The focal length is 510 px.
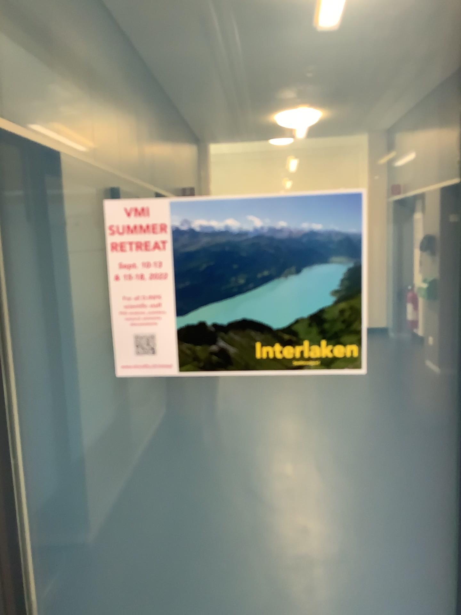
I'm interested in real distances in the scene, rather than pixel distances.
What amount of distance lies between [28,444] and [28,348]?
52 cm

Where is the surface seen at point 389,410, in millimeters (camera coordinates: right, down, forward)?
(1417, 978, 4512)

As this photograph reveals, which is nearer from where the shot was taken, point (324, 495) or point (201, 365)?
point (201, 365)

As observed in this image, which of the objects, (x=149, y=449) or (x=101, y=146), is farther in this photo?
(x=149, y=449)

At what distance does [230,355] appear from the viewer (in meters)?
0.84

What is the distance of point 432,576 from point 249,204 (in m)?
2.35

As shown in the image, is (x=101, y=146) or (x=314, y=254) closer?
(x=314, y=254)

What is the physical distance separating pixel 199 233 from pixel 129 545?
2429 millimetres

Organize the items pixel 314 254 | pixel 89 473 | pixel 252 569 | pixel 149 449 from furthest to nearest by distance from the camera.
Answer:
pixel 149 449 > pixel 89 473 > pixel 252 569 > pixel 314 254

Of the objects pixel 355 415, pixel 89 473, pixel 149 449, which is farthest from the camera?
pixel 355 415

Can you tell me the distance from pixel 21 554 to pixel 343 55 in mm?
4461

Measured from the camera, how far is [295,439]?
13.2ft

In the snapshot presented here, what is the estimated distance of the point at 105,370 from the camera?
3.06 m

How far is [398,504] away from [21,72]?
3.02 meters

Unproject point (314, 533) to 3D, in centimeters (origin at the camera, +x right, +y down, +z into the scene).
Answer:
(47, 127, 278)

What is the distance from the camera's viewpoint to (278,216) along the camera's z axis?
0.81m

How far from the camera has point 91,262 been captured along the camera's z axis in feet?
9.90

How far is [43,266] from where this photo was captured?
259cm

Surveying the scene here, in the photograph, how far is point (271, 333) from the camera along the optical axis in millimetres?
833

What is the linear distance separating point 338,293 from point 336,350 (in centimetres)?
9

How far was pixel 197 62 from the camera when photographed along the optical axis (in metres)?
4.33

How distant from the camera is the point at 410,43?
4.05 m

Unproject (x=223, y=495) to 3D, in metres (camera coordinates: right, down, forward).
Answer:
(-0.04, 1.23, 3.22)
